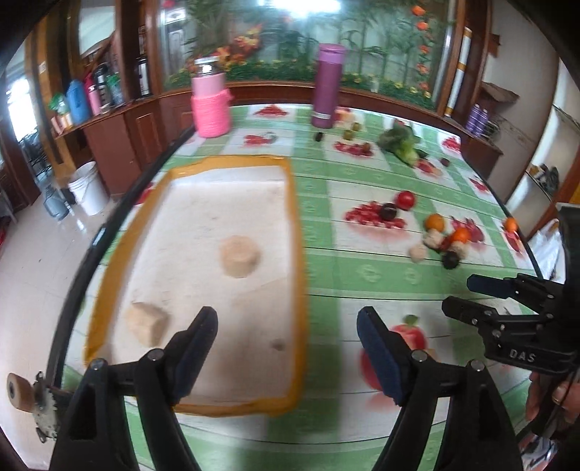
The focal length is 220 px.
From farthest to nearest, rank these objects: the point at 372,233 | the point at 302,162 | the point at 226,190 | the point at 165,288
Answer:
the point at 302,162, the point at 226,190, the point at 372,233, the point at 165,288

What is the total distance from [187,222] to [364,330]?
243 millimetres

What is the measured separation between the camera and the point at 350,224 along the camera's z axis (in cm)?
27.9

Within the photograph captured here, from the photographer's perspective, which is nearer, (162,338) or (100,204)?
(162,338)

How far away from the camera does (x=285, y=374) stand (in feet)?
0.51

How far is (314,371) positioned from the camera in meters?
0.16

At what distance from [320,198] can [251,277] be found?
155 mm

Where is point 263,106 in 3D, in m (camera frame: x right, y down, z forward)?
(-0.074, -0.375, 0.565)

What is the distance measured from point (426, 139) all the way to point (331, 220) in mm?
529

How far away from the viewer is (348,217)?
288 millimetres

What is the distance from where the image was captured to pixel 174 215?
10.59 inches

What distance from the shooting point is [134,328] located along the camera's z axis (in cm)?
14.9

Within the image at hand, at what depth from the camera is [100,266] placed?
8.13 inches

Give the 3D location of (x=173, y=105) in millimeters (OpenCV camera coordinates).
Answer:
(-700, -810, 1061)

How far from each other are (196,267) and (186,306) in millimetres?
45

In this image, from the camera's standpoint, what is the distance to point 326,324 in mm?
189

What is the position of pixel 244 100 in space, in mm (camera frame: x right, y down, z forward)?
(-251, -778, 1088)

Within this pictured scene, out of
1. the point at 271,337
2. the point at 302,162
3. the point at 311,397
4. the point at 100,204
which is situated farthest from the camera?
the point at 100,204

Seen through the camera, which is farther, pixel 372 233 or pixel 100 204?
pixel 100 204

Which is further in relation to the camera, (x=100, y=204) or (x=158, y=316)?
(x=100, y=204)

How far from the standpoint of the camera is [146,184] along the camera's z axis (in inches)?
12.33

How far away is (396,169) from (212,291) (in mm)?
398

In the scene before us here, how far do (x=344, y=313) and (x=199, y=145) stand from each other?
0.42 meters
